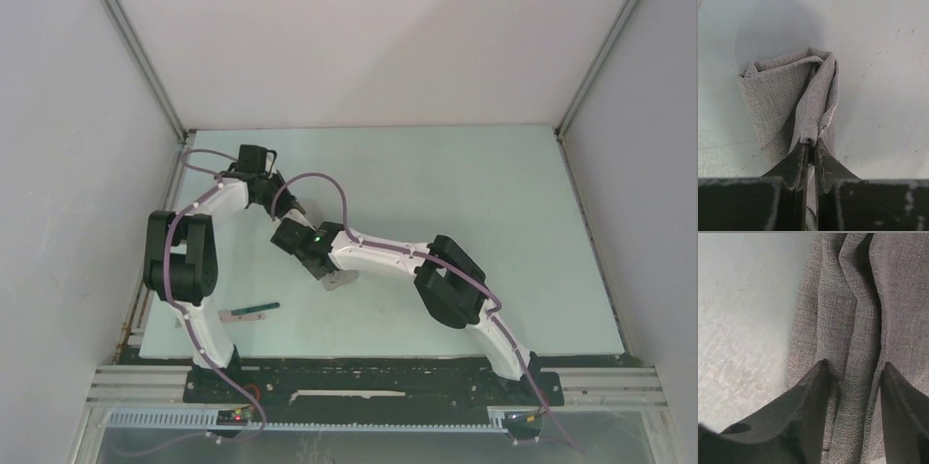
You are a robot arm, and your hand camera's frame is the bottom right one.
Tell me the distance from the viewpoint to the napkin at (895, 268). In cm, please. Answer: 13.8 centimetres
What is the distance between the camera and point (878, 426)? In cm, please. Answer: 15.7 centimetres
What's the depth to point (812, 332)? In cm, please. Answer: 16.0 centimetres
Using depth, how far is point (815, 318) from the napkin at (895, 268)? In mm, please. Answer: 47 millimetres
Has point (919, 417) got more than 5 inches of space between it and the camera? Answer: no
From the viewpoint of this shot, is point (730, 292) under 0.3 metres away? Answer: yes
